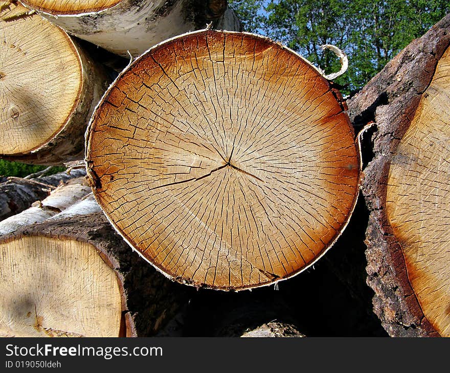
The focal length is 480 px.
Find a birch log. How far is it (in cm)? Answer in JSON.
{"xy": [225, 159], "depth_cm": 45.5}
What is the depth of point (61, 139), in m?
0.61
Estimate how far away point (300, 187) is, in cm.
46.0
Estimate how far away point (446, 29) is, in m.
0.47
